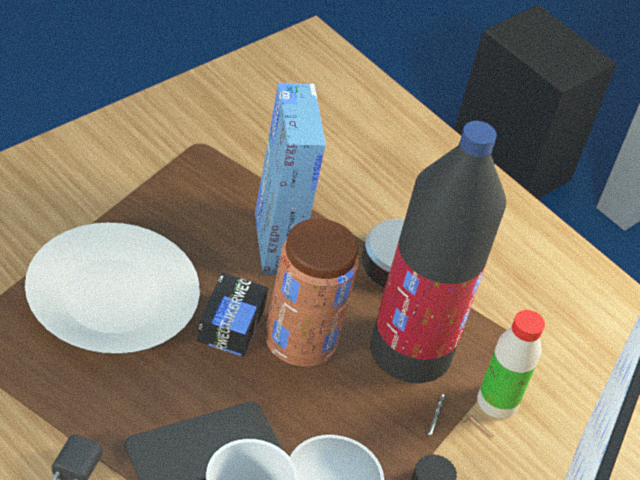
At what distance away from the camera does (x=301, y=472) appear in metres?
1.397

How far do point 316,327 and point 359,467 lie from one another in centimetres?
14.4

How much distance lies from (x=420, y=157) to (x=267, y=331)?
1.177 ft

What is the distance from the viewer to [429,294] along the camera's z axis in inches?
55.40

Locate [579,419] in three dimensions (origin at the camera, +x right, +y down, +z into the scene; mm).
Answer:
(267, 185, 1508)

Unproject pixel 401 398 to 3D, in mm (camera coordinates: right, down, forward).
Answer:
(83, 161, 1489)

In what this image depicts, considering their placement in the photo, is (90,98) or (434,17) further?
(434,17)

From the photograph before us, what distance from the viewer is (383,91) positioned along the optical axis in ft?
5.967

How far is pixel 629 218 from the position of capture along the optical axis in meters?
2.991

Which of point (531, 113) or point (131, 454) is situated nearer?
point (131, 454)

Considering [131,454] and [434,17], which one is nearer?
[131,454]

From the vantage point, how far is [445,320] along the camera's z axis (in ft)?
4.709

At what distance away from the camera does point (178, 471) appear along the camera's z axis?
1.377m

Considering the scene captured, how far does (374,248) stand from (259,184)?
0.172m

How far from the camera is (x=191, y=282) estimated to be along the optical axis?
60.14 inches

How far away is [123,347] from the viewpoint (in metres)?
1.456

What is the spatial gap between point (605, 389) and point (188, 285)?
47.4 centimetres

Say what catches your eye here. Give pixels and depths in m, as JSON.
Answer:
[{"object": "jar", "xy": [311, 292], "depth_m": 1.409}, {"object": "plate", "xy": [112, 287], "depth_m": 1.525}]
